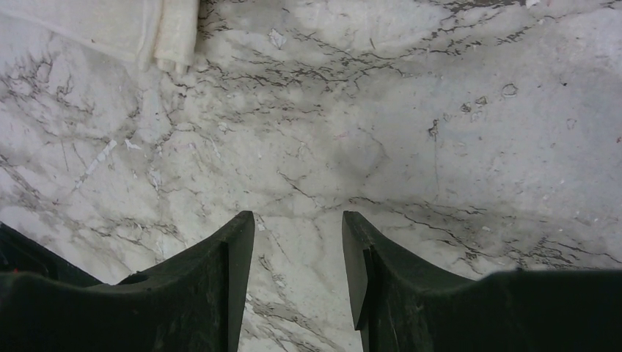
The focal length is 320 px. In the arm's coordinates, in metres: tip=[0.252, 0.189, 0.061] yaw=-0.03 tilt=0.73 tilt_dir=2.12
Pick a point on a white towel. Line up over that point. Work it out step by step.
White towel: at (141, 31)
Spot straight below the gripper: (336, 187)
Gap right in the image: about -0.138 m
Gap up in the image: about 0.095 m
Image right, in the arm's axes = (cos(yaw), sin(yaw)) = (cos(-0.03), sin(-0.03)) = (1.000, -0.030)
Image up, in the arm's axes = (-sin(yaw), cos(yaw)) = (0.030, 1.000)
Move = gap right * image right + gap up * image up = -0.138 * (1.000, -0.030) + 0.095 * (0.030, 1.000) = (-0.135, 0.099) m
New position = tip + move = (0.252, 0.189) + (-0.135, 0.099) = (0.117, 0.288) m
Distance to move = sqrt((-0.135)^2 + 0.099^2) = 0.167 m
Lined up to begin with (within 0.02 m)? 0.167 >= 0.02, so no
